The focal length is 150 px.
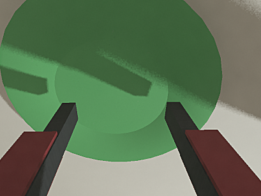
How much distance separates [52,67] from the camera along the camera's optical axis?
147mm

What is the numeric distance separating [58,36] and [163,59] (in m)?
0.095

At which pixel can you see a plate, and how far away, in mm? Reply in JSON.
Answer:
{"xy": [110, 63], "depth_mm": 145}

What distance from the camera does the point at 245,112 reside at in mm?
185

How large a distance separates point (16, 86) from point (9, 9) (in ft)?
0.233

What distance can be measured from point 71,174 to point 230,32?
313mm

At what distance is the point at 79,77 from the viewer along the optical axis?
155 mm

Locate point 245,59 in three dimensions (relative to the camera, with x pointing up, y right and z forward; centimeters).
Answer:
(3.7, 10.8, 14.6)

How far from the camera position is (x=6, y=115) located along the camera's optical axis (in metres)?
0.195

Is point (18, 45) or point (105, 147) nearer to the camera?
point (18, 45)

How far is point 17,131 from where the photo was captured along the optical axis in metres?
0.214

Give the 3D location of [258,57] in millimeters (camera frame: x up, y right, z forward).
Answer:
(38, 119, 144)

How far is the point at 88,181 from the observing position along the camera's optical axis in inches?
11.63

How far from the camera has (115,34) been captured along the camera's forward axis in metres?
0.126

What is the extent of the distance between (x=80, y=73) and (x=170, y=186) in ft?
0.878

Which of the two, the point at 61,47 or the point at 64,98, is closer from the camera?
the point at 61,47

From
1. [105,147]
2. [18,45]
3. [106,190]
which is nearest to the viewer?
[18,45]

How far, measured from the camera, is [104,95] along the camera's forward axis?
168mm
